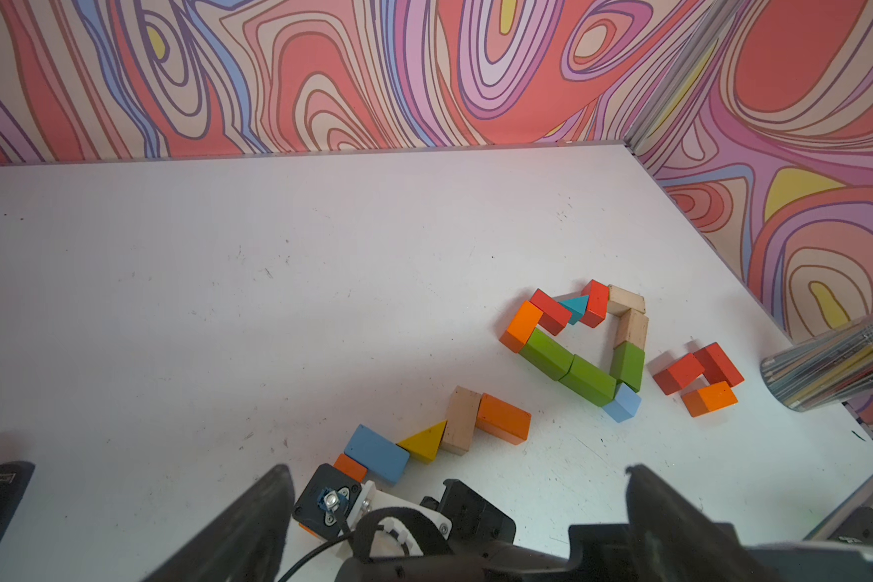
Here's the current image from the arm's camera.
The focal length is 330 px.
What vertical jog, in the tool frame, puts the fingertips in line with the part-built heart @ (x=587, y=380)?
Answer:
19.2 centimetres down.
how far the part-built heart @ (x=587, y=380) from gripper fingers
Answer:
Approx. 36.8 centimetres.
